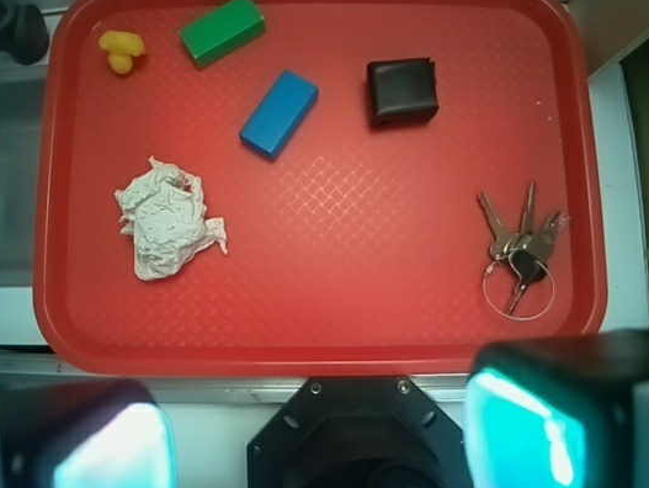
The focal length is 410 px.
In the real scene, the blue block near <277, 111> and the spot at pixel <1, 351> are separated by 274 millimetres, point to point.
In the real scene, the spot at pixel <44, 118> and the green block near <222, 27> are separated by 148 millimetres, point to point.
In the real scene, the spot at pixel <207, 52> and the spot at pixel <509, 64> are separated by 233 millimetres, point to point.
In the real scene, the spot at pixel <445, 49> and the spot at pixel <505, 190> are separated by 120 millimetres, point to point.
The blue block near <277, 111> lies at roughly 292 millimetres from the camera.
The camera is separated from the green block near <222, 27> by 299 millimetres.
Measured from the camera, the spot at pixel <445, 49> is 317 millimetres away.
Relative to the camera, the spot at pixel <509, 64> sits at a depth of 318 millimetres.
